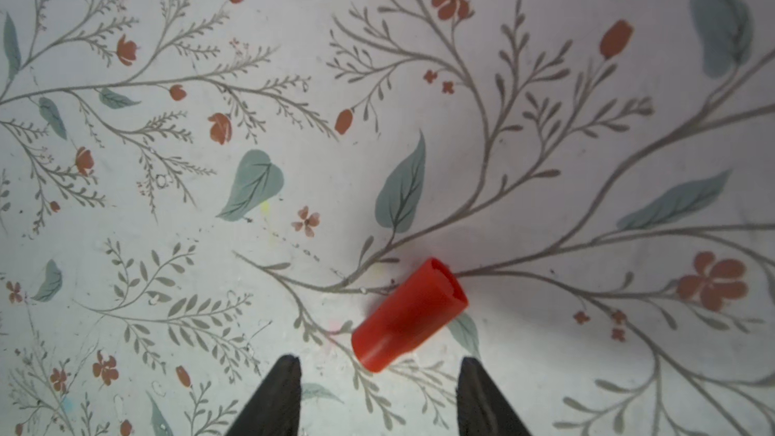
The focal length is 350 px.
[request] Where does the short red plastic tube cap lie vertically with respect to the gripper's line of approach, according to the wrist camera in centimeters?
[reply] 0.5 up
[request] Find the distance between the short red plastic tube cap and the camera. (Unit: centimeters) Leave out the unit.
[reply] 10.9
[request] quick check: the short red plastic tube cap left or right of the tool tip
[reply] right
